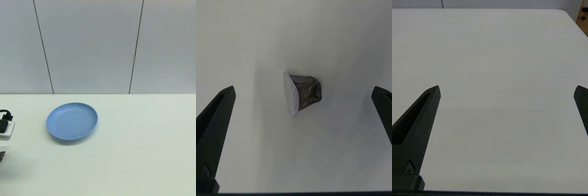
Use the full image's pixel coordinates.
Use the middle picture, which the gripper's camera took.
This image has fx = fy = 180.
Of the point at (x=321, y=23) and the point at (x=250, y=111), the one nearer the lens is the point at (x=321, y=23).
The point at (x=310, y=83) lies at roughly 0.137 m from the camera.
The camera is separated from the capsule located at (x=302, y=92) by 0.135 m.
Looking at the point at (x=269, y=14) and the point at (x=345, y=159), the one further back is the point at (x=345, y=159).
